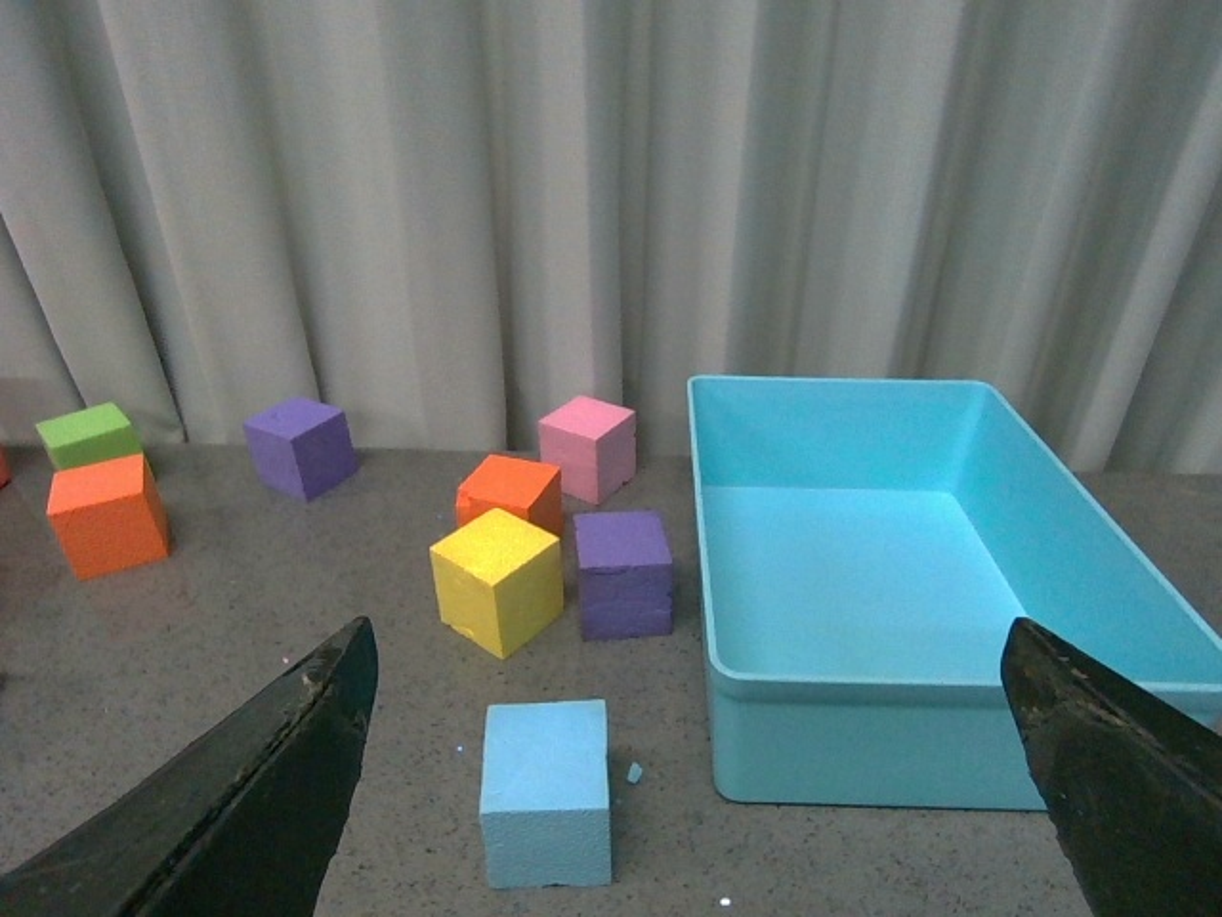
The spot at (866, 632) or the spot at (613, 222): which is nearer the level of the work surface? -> The spot at (866, 632).
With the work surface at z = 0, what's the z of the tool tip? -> 11.0 inches.
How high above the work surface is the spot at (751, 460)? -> 0.8 inches.
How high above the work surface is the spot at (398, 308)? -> 5.3 inches.
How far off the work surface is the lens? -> 13.8 inches.
